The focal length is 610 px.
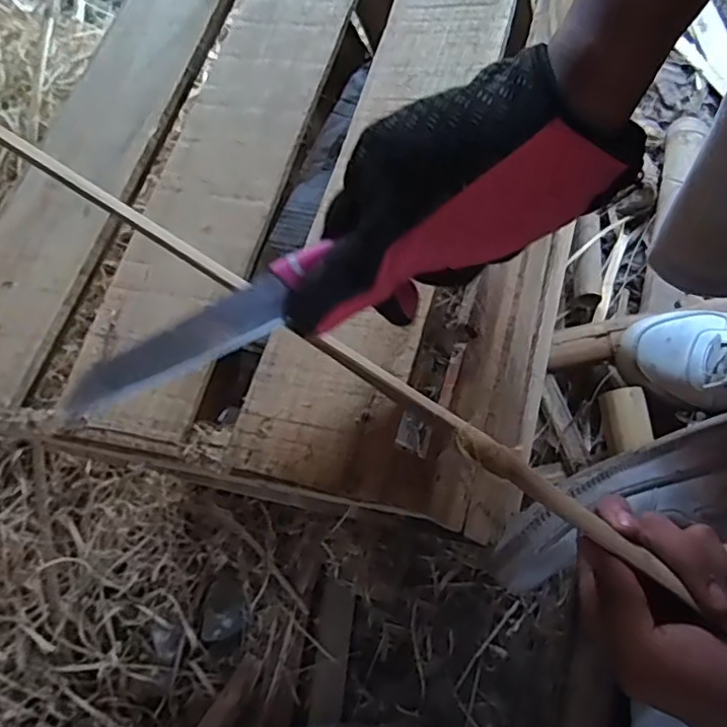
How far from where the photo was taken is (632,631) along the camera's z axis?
26.3cm

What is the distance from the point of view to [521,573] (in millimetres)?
470

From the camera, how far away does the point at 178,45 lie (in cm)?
50.0

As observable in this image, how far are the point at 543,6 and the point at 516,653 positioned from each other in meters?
0.60

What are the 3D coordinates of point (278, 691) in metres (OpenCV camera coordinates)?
(-0.072, 0.327, 0.664)

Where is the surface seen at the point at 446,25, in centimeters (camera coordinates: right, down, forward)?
(6.3, -24.1, 41.8)

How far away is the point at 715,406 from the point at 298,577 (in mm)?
467

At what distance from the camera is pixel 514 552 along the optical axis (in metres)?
0.46

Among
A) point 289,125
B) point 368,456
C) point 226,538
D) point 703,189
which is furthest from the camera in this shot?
point 226,538

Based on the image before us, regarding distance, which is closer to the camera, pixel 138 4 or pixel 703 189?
pixel 703 189

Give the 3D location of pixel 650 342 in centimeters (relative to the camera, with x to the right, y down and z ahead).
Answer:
(29.6, -2.3, 57.3)

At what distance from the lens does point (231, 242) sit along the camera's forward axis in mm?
407

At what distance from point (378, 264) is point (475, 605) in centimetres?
53.3

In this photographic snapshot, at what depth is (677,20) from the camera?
8.54 inches

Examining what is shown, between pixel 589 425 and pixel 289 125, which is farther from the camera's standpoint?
pixel 589 425

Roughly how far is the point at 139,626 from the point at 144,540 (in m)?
0.09

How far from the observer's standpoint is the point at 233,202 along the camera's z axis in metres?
0.42

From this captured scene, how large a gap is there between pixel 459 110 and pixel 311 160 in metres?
0.48

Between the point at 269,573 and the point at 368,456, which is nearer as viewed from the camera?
the point at 368,456

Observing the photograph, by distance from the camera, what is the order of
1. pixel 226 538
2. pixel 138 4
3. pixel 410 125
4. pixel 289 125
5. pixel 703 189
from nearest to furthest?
pixel 410 125 → pixel 703 189 → pixel 289 125 → pixel 138 4 → pixel 226 538

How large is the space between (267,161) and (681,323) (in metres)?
0.42

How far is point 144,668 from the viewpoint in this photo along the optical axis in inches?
28.33

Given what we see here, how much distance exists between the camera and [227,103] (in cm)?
45.6
